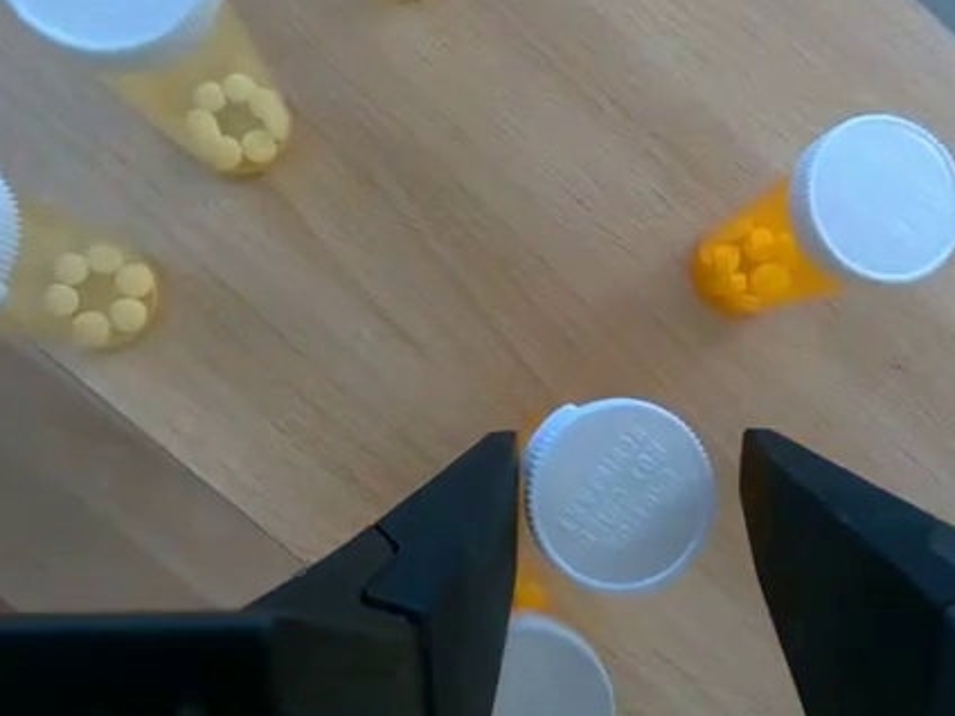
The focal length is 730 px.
Horizontally in the image, which side of the gripper is the yellow bottle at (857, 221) on? Answer in JSON. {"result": "right"}
Toward which side of the frame must the yellow bottle be moved to get to the white cap at (616, 460)? Say left or right. Answer in JSON. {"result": "left"}
Given the white cap at (616, 460), is the yellow bottle down or up from it in the picture? Answer in JSON. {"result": "up"}
